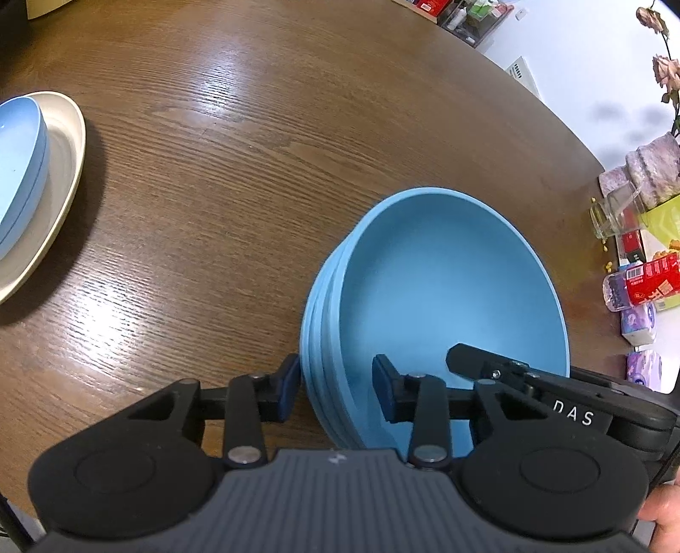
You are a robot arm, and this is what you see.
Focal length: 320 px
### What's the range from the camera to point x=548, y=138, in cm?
It's roughly 45.6 cm from the lens.

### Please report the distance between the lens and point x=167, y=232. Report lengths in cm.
The camera is 19.6 cm from point x=167, y=232.

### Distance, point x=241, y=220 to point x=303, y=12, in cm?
33.3 cm

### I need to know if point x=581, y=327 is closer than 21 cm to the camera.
nope

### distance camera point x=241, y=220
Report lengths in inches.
8.6 in from the camera.

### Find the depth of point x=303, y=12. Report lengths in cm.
Roughly 31.0 cm from the viewpoint.

